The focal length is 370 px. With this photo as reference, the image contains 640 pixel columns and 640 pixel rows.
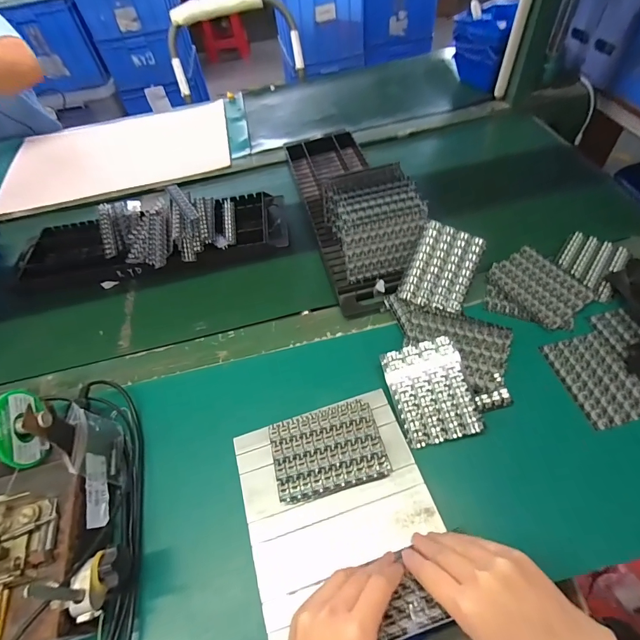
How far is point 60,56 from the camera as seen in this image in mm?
1924

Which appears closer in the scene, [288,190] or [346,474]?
[346,474]

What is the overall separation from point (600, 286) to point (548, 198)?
319 millimetres

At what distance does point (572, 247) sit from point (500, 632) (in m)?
0.496

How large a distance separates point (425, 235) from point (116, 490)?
1.532 ft

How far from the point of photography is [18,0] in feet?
5.537

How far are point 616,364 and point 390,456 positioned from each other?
0.289 m

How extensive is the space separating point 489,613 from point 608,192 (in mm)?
728

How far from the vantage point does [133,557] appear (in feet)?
1.198

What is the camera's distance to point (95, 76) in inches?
80.26

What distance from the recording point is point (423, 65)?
0.966 meters

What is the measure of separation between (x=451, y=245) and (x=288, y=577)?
1.369ft

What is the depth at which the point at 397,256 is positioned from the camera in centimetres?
51.6

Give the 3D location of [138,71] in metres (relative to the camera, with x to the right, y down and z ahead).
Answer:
(-0.998, -1.363, 2.066)

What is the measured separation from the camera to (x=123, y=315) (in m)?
0.566

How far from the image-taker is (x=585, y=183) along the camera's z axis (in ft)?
2.278

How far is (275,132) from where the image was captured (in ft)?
2.783

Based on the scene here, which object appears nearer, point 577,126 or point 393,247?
point 393,247

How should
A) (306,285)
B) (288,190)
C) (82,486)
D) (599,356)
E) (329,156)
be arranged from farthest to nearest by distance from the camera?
(329,156) > (288,190) > (306,285) > (599,356) > (82,486)

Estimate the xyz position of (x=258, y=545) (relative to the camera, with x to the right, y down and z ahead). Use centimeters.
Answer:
(-5.9, 21.5, 35.5)

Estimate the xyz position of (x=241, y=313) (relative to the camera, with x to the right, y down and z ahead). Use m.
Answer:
(-0.113, -0.008, 0.541)

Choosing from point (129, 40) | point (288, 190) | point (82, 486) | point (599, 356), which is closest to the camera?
point (82, 486)

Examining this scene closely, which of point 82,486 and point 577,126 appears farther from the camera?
point 577,126
